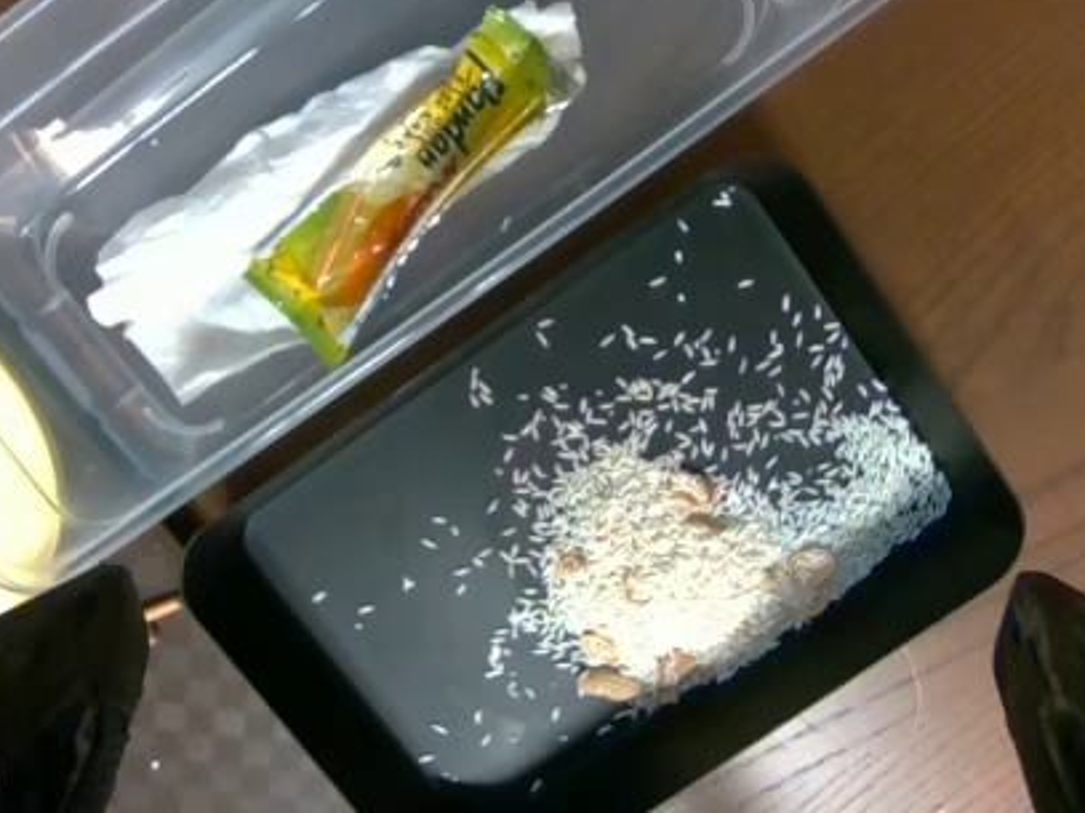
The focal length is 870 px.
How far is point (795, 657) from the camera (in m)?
0.361
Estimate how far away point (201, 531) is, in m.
0.351
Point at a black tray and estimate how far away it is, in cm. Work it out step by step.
Position in the image: (369, 683)
Edge pixels: (304, 744), (904, 342)
Apparent span = √((904 − 304)² + (744 − 342)²) = 722 px
Physical span ≈ 29.4 cm
Depth = focal length × physical span ÷ apparent span = 870 × 29.4 ÷ 722 = 35.4 cm
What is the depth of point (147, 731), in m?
0.361
